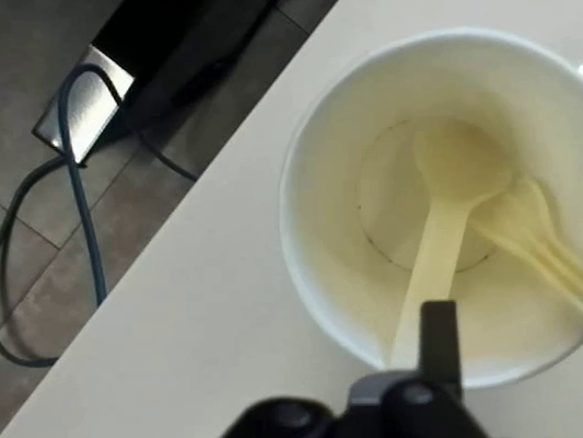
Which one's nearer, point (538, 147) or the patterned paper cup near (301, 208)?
The patterned paper cup near (301, 208) is in front.
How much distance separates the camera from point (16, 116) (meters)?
It's roughly 1.174 meters from the lens.
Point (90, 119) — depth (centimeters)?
The depth is 107.8 centimeters.
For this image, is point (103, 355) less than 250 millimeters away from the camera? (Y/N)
N
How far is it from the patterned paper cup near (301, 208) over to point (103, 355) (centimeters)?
It's about 14.9 centimeters.
